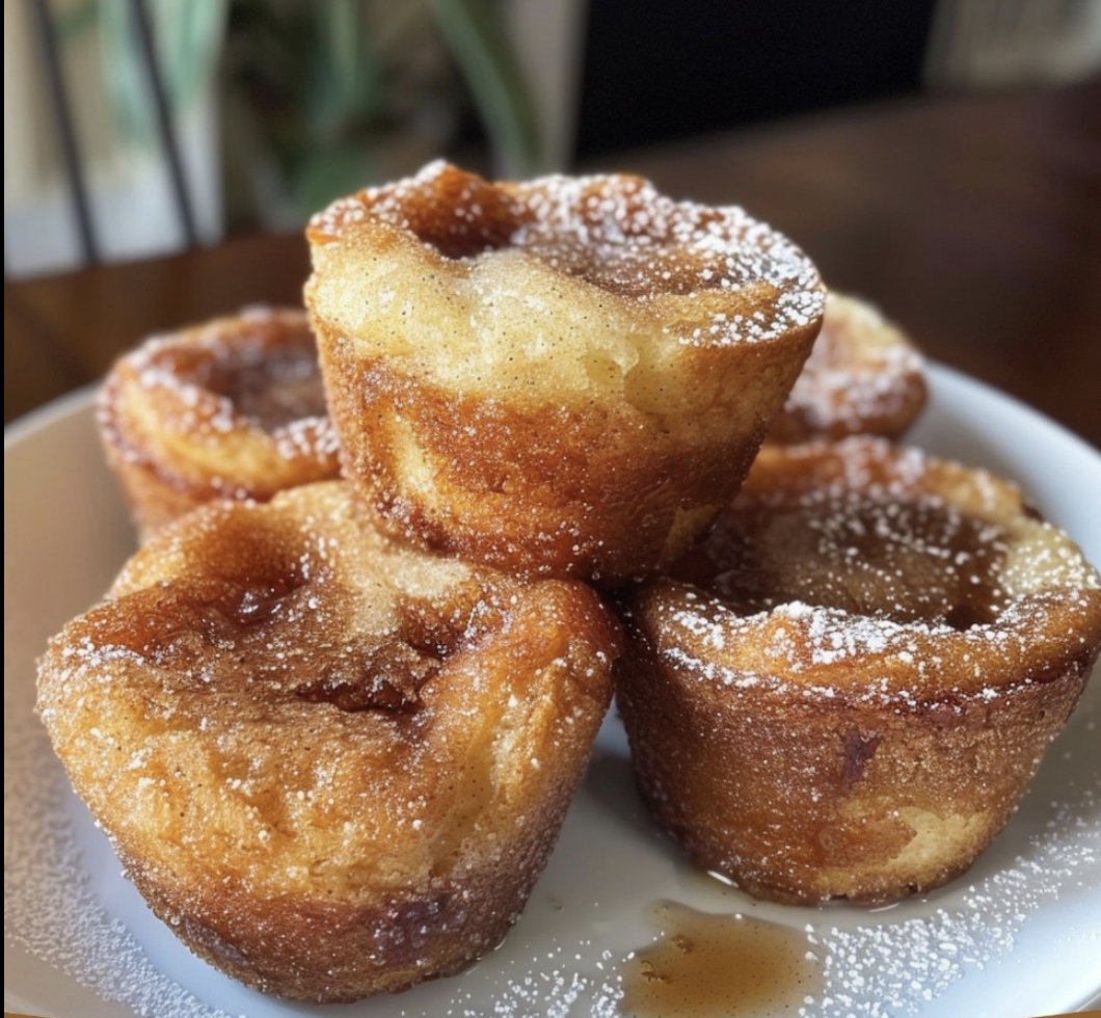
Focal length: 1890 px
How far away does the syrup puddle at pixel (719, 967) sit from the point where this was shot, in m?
The depth is 0.246m.
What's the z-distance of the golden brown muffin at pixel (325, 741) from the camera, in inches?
I'd say 8.9in.
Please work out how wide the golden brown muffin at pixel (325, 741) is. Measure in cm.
Best guess: 6.6cm.
